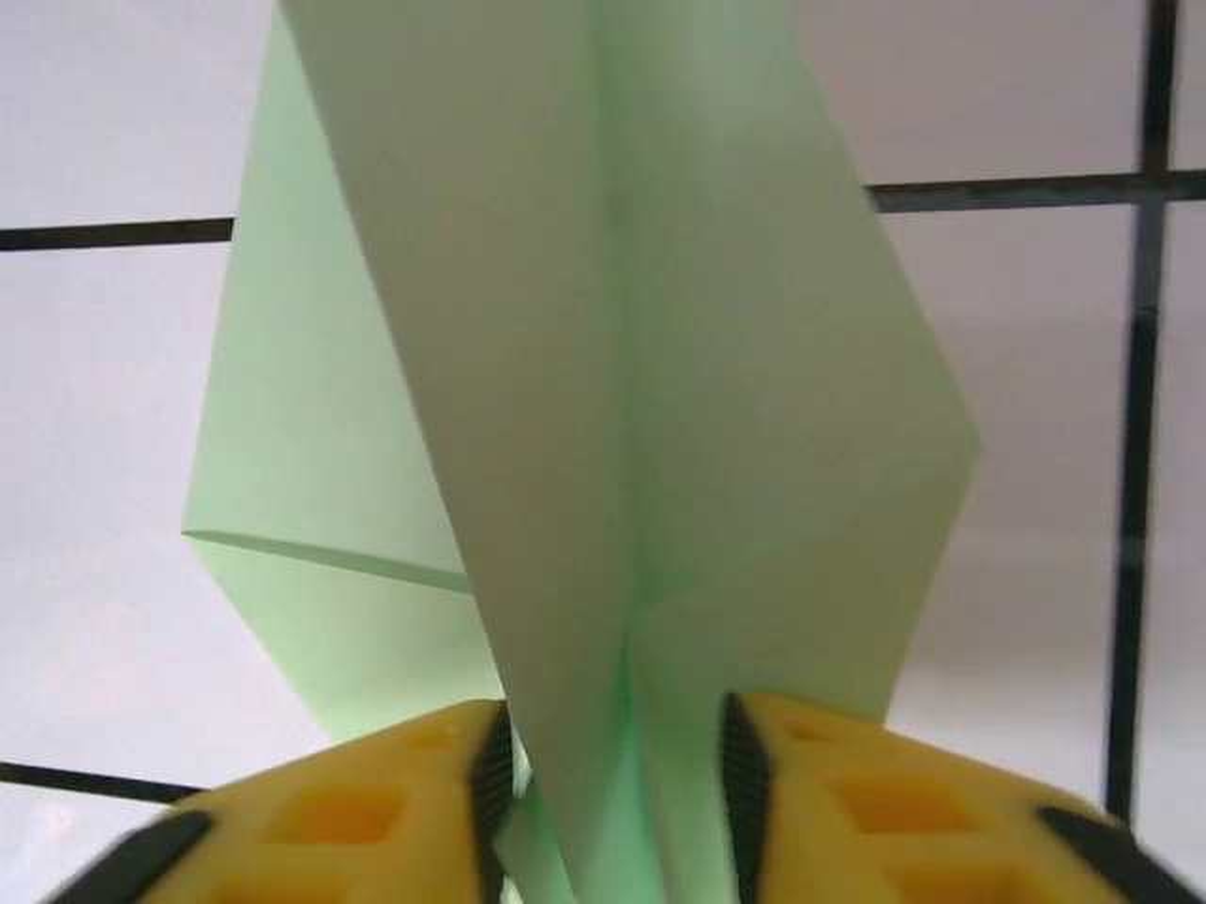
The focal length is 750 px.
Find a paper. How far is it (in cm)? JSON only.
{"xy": [681, 409], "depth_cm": 10.4}
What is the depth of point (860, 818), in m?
0.067
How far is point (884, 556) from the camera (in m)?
0.102
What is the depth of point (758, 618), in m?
0.102
